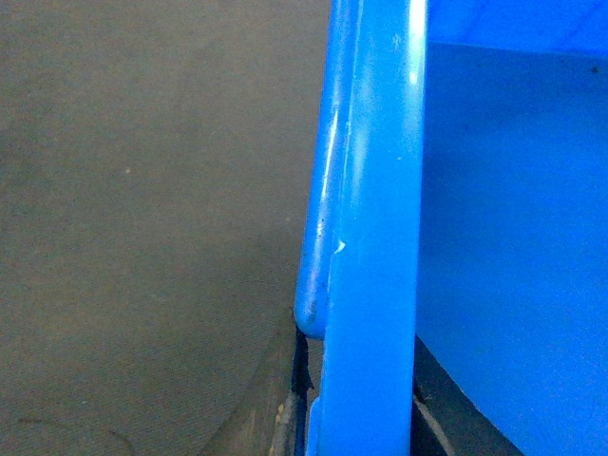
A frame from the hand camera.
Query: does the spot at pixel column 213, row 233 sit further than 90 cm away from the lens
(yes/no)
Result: no
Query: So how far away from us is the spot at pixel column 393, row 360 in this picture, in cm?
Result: 6.3
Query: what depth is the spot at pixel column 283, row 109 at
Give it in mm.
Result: 445
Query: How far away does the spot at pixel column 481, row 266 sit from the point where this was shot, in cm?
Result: 23.0
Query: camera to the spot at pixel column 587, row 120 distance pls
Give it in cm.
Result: 25.5
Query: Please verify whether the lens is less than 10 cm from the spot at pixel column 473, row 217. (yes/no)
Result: no
